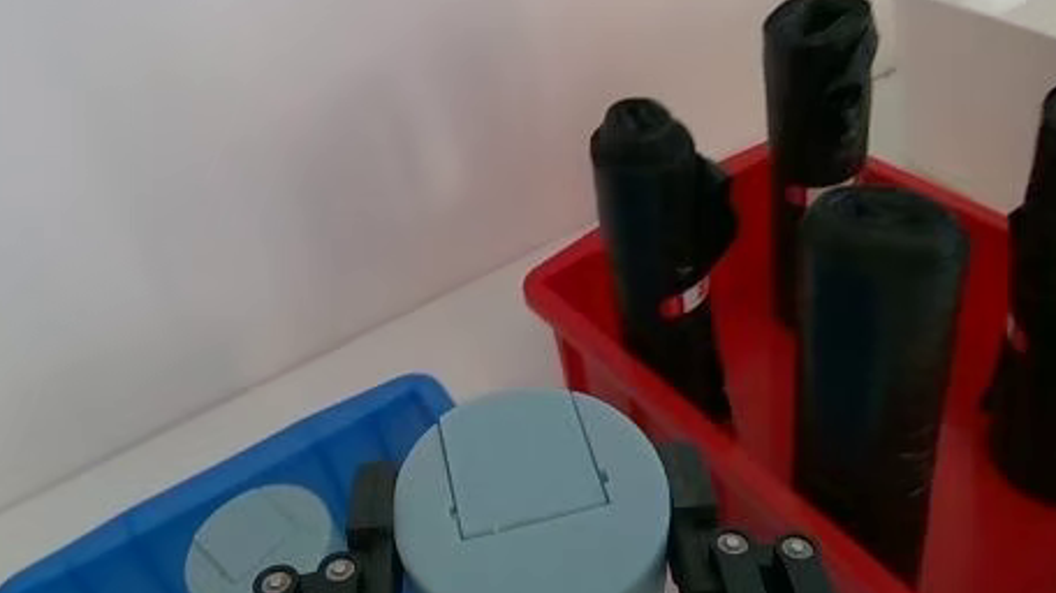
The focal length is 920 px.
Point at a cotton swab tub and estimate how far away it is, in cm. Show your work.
Position in the image: (533, 538)
Edge pixels: (397, 545), (667, 520)
Size in pixels = sqrt((667 - 397)^2 + (545 - 520)^2) = 271 px
Real size: about 4.9 cm
Distance from the camera = focal length * real size / size in pixels = 920 * 4.9 / 271 = 16.6 cm
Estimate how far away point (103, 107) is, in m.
0.385
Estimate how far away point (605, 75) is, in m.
0.514
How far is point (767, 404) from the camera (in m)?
0.409
